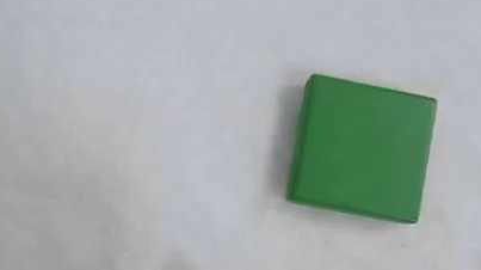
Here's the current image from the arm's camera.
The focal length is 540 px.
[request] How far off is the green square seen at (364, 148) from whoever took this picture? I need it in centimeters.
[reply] Around 14.4 centimeters.
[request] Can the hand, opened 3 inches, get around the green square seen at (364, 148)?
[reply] Yep.
